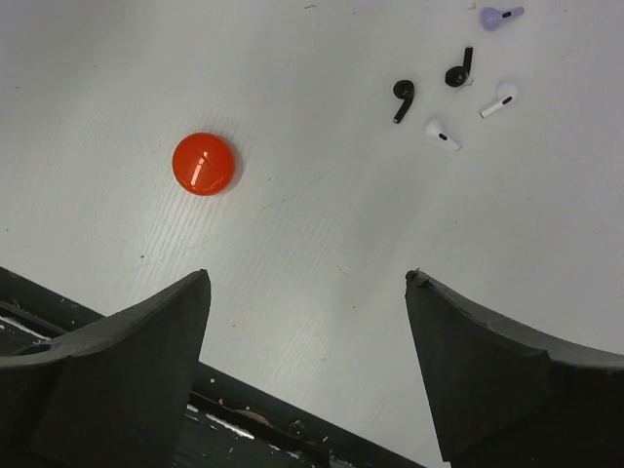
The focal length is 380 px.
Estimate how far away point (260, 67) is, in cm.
30.0
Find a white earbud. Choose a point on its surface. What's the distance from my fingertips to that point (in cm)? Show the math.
Where the fingertips would meet: at (307, 278), depth ≈ 14.9 cm
White earbud: at (434, 127), depth ≈ 29.8 cm
Forward = object depth - fingertip depth = 29.8 - 14.9 = 14.9 cm
Right of the fingertips ≈ 9.8 cm
Down from the fingertips ≈ -10.2 cm
Distance = √(forward² + right² + down²) = √(14.9² + 9.8² + (-10.2)²) = 20.5 cm
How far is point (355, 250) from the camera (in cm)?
31.9
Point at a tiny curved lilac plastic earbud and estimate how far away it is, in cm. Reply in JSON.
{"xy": [492, 17], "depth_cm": 28.4}
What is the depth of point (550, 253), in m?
0.32
